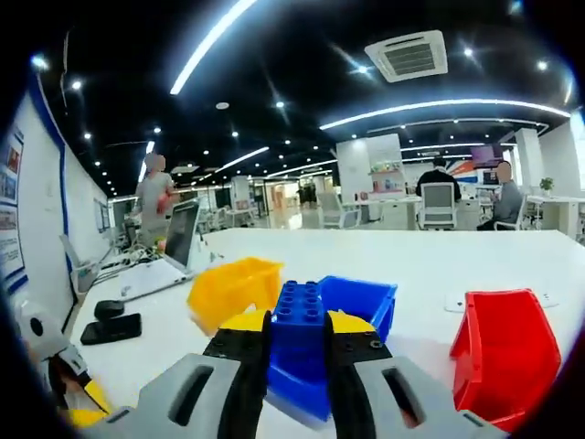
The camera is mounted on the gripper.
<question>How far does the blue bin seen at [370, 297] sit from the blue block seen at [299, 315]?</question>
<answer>0.17 m</answer>
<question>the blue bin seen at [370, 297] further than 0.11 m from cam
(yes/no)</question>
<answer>Yes</answer>
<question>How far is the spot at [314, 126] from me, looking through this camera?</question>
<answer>3.96 m</answer>
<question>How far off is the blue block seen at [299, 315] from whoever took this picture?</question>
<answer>0.10 m</answer>
